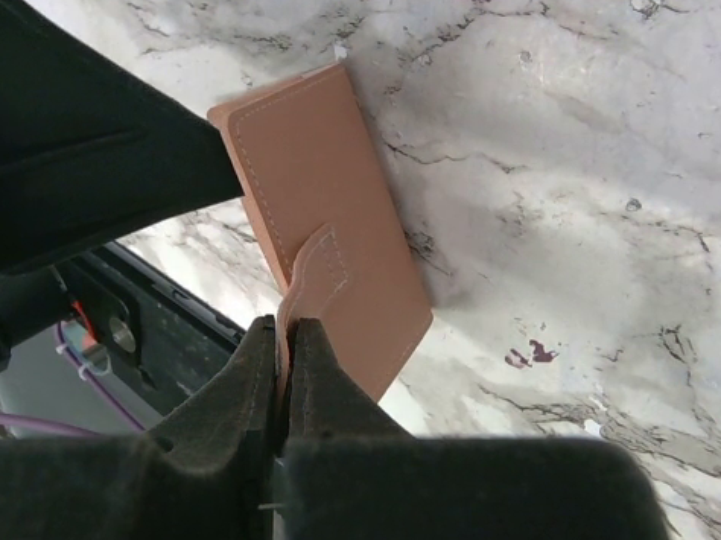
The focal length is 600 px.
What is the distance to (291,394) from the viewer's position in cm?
9.5

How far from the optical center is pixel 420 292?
244 mm

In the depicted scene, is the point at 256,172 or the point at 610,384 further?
the point at 610,384

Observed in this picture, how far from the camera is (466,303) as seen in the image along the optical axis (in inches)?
9.30

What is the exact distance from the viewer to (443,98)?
20.0cm

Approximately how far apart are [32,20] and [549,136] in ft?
0.47

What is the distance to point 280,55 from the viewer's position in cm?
23.3

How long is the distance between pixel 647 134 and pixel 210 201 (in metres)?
0.12

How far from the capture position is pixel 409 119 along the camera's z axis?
212 millimetres

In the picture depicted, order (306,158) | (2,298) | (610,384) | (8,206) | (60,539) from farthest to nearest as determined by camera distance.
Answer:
(2,298) → (610,384) → (306,158) → (8,206) → (60,539)

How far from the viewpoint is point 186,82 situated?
0.27 metres

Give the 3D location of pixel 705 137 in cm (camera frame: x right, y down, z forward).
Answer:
(9.0, -3.5, 16.1)

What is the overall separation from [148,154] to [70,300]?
1.206 ft

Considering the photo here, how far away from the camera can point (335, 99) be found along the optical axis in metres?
0.20

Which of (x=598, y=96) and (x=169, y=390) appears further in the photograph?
(x=169, y=390)

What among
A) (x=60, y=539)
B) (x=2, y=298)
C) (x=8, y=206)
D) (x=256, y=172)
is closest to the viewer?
(x=60, y=539)

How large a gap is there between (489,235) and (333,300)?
0.213 feet

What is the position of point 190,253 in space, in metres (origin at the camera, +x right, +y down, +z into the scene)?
(-0.099, -0.010, 0.343)

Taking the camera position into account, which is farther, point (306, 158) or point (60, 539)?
point (306, 158)

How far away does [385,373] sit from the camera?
21.5 centimetres

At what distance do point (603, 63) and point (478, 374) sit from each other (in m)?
0.13

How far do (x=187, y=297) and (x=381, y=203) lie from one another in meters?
0.20

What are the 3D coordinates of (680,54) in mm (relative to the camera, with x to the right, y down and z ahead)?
(82, -55, 155)
